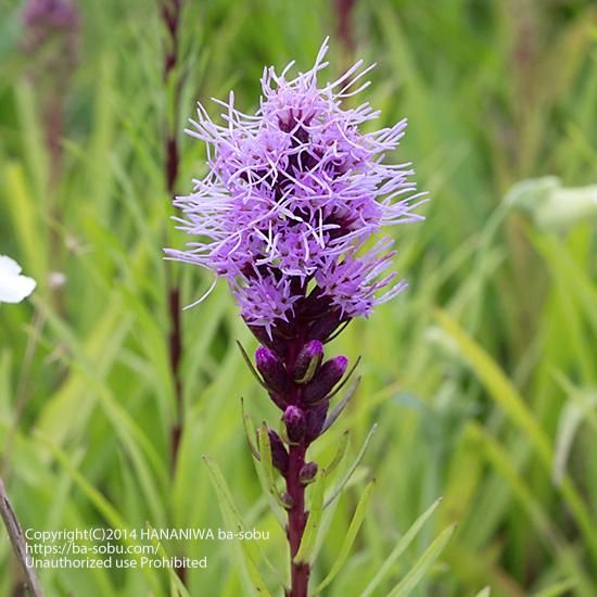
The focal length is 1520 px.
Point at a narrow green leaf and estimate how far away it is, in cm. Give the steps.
Position in the image: (312, 520)
Endpoints: (303, 561), (322, 473)
Span in the image = sqrt((322 - 303)^2 + (561 - 473)^2) = 90 px
True span ≈ 1.5 cm
Depth = focal length * true span / span in the image = 1520 * 1.5 / 90 = 25.3 cm
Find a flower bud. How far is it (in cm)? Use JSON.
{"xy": [325, 379], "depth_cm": 25.4}
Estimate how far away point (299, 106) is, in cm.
25.0
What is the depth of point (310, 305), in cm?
25.2
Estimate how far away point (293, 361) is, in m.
0.25
